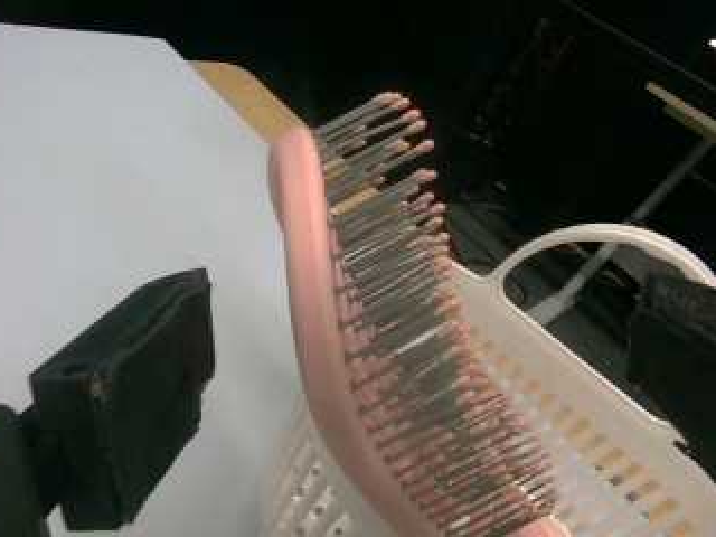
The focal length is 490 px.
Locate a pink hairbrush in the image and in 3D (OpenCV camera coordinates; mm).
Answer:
(379, 325), at (3, 9, 75)

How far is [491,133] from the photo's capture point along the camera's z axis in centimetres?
171.4

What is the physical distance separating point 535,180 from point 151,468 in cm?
185.1

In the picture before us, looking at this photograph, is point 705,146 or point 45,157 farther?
point 705,146

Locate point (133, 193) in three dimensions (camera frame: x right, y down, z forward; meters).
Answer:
(-0.141, -0.047, 0.308)

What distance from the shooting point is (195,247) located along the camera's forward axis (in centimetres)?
29.6

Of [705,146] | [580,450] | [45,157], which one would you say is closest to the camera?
[580,450]

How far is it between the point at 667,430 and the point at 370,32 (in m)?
1.376

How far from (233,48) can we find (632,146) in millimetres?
1157

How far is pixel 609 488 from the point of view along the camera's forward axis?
0.638 ft

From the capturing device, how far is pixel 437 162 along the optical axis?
1500mm

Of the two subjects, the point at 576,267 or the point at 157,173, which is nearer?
the point at 157,173

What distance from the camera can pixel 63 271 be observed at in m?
0.247

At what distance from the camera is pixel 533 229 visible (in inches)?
68.72

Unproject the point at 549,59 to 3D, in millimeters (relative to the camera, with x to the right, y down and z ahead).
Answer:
(690, -754, 1725)

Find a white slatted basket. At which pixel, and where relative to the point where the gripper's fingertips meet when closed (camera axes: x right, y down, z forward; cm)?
(591, 426), offset (8.2, 5.7, 8.0)

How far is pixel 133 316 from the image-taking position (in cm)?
7.2

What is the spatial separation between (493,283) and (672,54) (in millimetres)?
1422

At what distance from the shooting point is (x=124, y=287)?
0.254 metres
